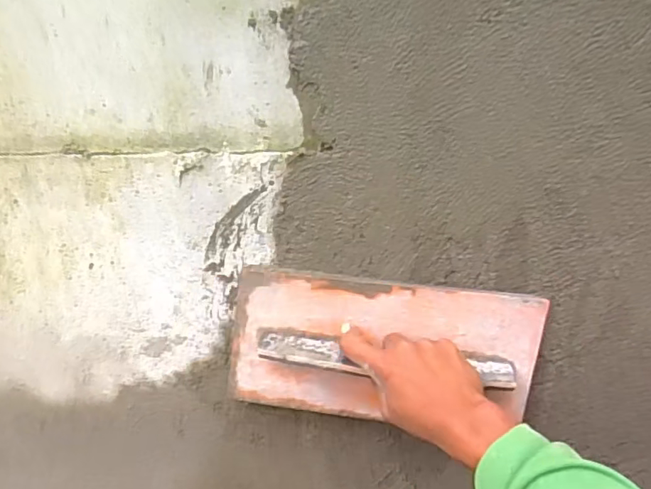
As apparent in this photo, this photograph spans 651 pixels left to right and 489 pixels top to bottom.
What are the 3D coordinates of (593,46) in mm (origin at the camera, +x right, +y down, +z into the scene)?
(243, -180, 488)

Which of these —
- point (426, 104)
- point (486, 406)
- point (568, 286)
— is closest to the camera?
point (486, 406)

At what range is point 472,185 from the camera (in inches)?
20.69

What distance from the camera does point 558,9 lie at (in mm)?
477

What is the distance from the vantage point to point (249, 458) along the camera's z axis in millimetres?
610

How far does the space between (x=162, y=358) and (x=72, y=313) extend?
104mm

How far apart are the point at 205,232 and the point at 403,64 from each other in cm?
24.9

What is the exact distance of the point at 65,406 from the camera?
1.931 ft

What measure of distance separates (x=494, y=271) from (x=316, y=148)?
0.221 meters

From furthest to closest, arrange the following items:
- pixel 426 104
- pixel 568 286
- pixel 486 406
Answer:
pixel 568 286
pixel 426 104
pixel 486 406

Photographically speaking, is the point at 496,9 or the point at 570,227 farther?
the point at 570,227

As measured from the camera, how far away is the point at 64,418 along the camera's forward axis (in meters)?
0.591

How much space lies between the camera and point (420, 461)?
24.33 inches

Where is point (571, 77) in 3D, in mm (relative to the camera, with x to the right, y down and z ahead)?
(227, -154, 496)

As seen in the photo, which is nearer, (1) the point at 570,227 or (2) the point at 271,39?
(2) the point at 271,39

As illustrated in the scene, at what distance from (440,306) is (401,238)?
0.078 meters

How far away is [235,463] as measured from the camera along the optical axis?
61.0cm

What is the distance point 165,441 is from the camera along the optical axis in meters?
0.600

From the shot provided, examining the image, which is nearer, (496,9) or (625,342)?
(496,9)

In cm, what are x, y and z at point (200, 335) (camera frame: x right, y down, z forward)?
(-13.4, 9.7, 57.2)

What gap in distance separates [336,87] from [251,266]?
0.191m

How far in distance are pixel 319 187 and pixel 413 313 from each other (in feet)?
0.513

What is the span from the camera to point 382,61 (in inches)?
19.36
